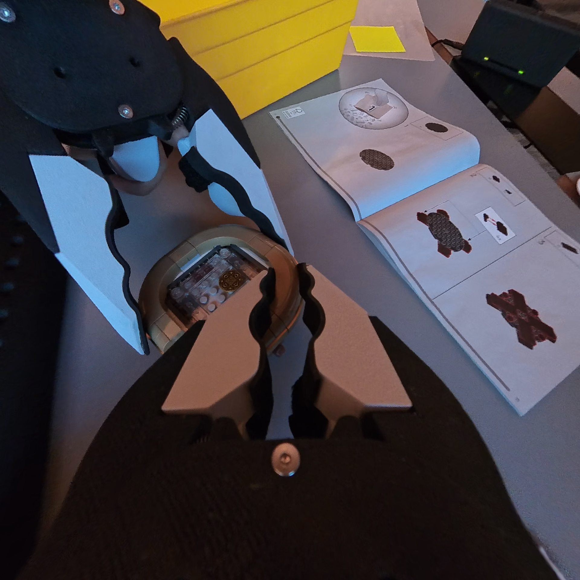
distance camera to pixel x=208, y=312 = 15 centimeters
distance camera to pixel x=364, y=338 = 8 centimeters
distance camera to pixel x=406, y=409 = 6 centimeters
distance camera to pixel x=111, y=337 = 19 centimeters
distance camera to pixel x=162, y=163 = 18 centimeters
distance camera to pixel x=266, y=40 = 25 centimeters
